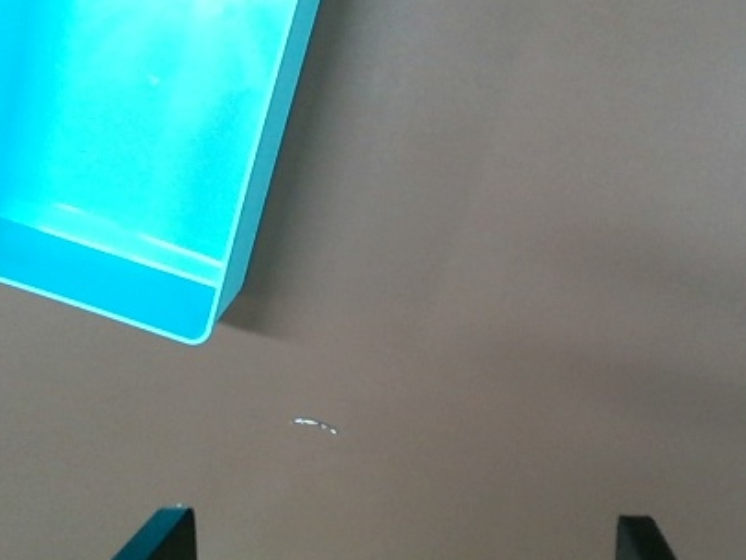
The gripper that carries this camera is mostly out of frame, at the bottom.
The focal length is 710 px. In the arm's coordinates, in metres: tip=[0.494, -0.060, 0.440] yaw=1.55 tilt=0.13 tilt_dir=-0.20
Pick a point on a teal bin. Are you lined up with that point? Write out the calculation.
Teal bin: at (271, 129)
Going straight down, the gripper lands at: (452, 244)
Offset right in the image ≈ -0.129 m
Offset up in the image ≈ 0.098 m
Image right, in the arm's axes = (cos(yaw), sin(yaw)) = (cos(1.55), sin(1.55)) = (0.021, 1.000)
Image up, in the arm's axes = (-sin(yaw), cos(yaw)) = (-1.000, 0.021)
Move = offset right × image right + offset up × image up = -0.129 × (0.021, 1.000) + 0.098 × (-1.000, 0.021) = (-0.101, -0.127) m
Target = tip + move = (0.494, -0.060) + (-0.101, -0.127) = (0.393, -0.187) m
Length of the move = √((-0.101)² + (-0.127)²) = 0.162 m
Lined up (within 0.02 m)? 0.162 ≥ 0.02, so no
